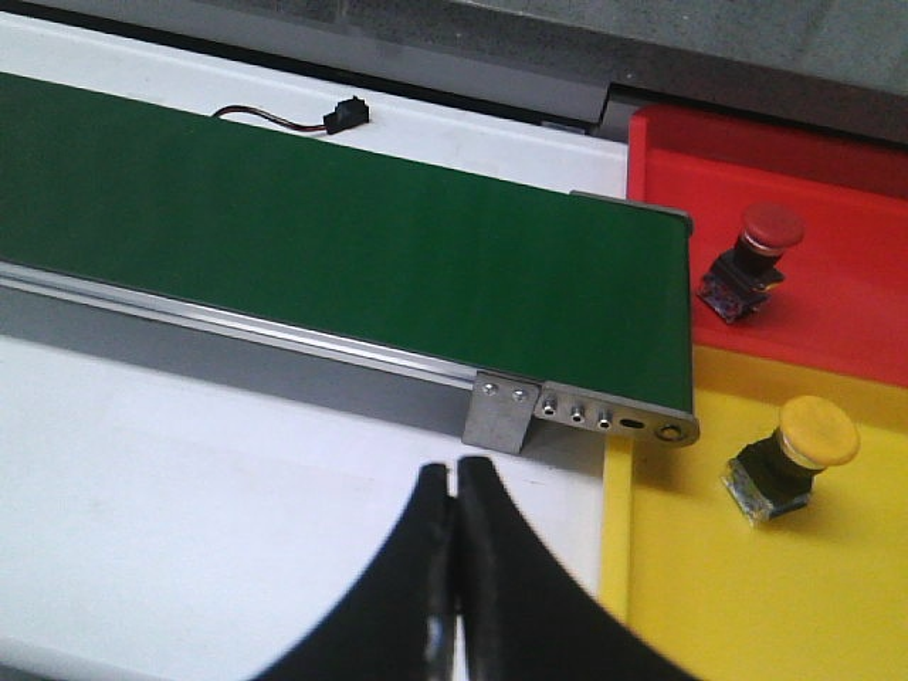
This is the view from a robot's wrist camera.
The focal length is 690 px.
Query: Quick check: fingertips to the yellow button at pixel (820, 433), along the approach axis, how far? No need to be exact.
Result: 197 mm
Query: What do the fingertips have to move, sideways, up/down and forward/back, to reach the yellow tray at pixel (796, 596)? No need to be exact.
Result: 174 mm right / 184 mm down / 185 mm forward
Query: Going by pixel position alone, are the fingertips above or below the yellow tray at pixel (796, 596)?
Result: above
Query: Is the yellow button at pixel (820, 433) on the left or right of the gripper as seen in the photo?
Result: right
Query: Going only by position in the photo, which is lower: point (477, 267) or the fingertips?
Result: the fingertips
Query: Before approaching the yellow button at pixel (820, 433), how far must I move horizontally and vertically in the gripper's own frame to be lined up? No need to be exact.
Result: 177 mm right / 96 mm down
